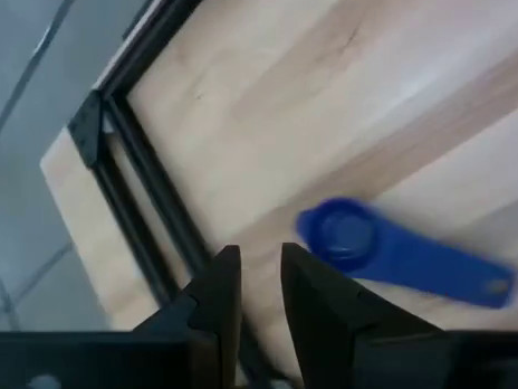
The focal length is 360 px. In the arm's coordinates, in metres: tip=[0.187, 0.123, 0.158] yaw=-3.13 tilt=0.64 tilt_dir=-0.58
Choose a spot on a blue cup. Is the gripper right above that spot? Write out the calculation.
Blue cup: at (390, 252)
Where the gripper would land: (364, 223)
Error right in the picture ≈ 0.017 m
Error up in the picture ≈ -0.017 m
Picture right, in the arm's axes = (cos(yaw), sin(yaw)) = (cos(-3.13), sin(-3.13)) = (-1.000, -0.012)
Picture up, in the arm's axes = (-sin(yaw), cos(yaw)) = (0.012, -1.000)
Move = error right * picture right + error up * picture up = 0.017 * (-1.000, -0.012) + (-0.017) * (0.012, -1.000) = (-0.017, 0.017) m
New position = tip + move = (0.187, 0.123) + (-0.017, 0.017) = (0.170, 0.140) m
Distance to move = sqrt((-0.017)^2 + 0.017^2) = 0.024 m
Lined up (within 0.02 m)? 0.024 >= 0.02, so no
